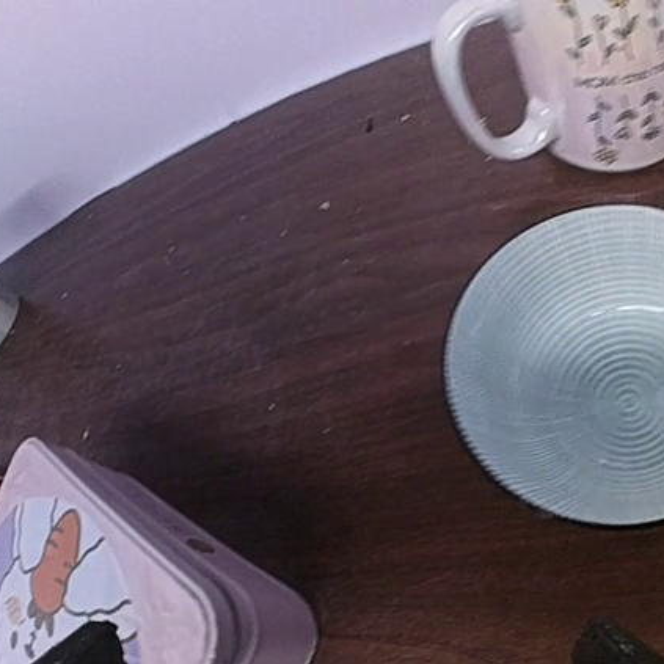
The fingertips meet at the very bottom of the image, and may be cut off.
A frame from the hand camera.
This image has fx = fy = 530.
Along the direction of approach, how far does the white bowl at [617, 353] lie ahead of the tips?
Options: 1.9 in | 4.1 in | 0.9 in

4.1 in

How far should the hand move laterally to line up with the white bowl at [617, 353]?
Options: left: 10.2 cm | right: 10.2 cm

right: 10.2 cm

